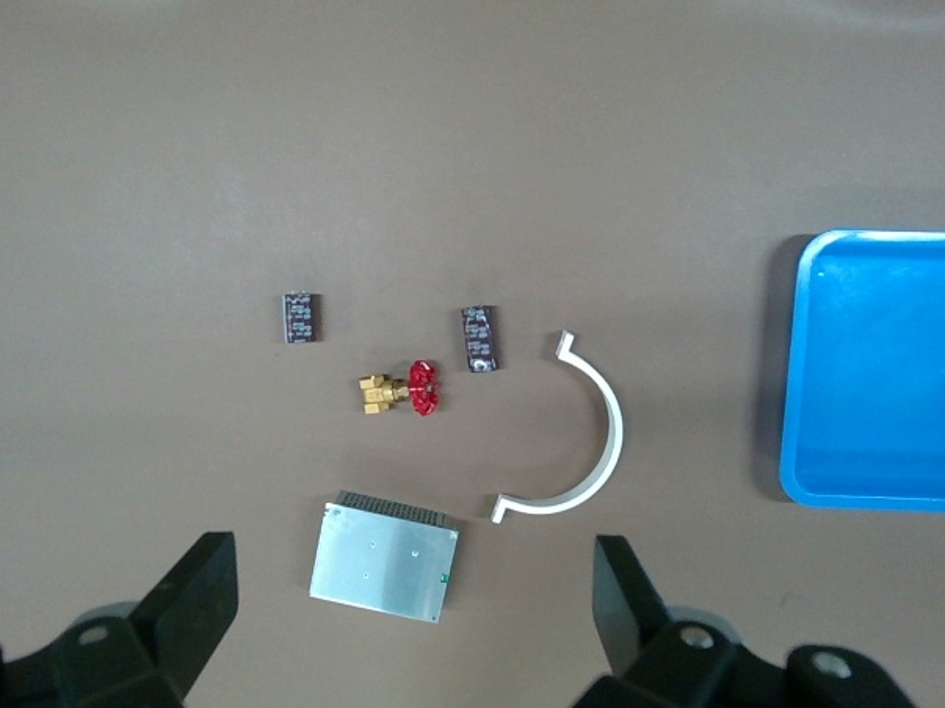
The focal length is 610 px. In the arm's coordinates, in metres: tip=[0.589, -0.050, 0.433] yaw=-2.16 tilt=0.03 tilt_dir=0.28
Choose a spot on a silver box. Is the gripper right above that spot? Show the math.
Silver box: at (383, 552)
Where the gripper would land: (453, 371)
Gap right in the picture ≈ -0.070 m
Gap up in the picture ≈ -0.169 m
Picture right, in the arm's axes = (cos(yaw), sin(yaw)) = (cos(-2.16), sin(-2.16)) = (-0.556, -0.831)
Picture up, in the arm's axes = (-sin(yaw), cos(yaw)) = (0.831, -0.556)
Move = gap right × picture right + gap up × picture up = -0.070 × (-0.556, -0.831) + (-0.169) × (0.831, -0.556) = (-0.102, 0.152) m
New position = tip + move = (0.589, -0.050) + (-0.102, 0.152) = (0.487, 0.102) m
Length of the move = √((-0.102)² + 0.152²) = 0.183 m
Lined up (within 0.02 m)? 0.183 ≥ 0.02, so no
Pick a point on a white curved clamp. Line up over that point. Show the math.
White curved clamp: at (590, 487)
Where the gripper would land: (453, 371)
Gap right in the picture ≈ 0.129 m
Gap up in the picture ≈ -0.112 m
Picture right, in the arm's axes = (cos(yaw), sin(yaw)) = (cos(-2.16), sin(-2.16)) = (-0.556, -0.831)
Picture up, in the arm's axes = (-sin(yaw), cos(yaw)) = (0.831, -0.556)
Move = gap right × picture right + gap up × picture up = 0.129 × (-0.556, -0.831) + (-0.112) × (0.831, -0.556) = (-0.165, -0.045) m
New position = tip + move = (0.589, -0.050) + (-0.165, -0.045) = (0.424, -0.095) m
Length of the move = √((-0.165)² + (-0.045)²) = 0.171 m
Lined up before moving (within 0.02 m)? 0.171 ≥ 0.02, so no
